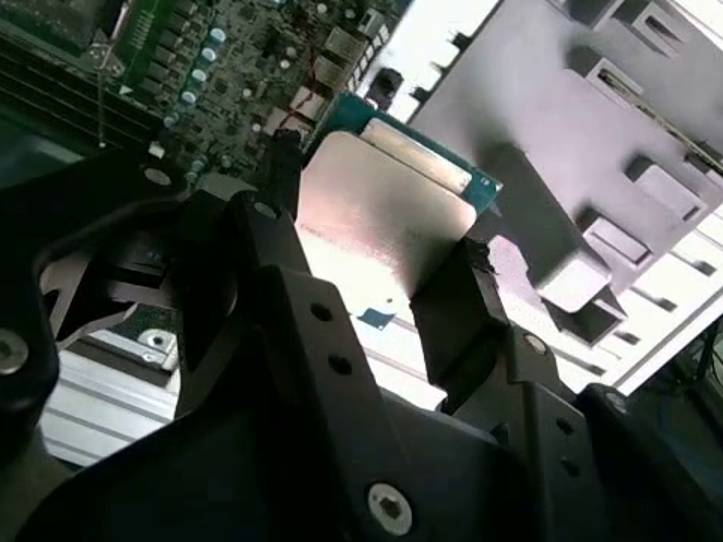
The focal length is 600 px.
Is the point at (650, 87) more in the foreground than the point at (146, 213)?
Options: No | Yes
No
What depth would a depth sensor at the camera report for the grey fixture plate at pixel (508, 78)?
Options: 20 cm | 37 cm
37 cm
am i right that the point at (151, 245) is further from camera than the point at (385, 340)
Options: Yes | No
No
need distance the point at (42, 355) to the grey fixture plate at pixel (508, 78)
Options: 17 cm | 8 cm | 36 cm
36 cm
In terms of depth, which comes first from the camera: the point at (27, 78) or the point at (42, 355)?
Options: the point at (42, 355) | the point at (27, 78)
the point at (42, 355)
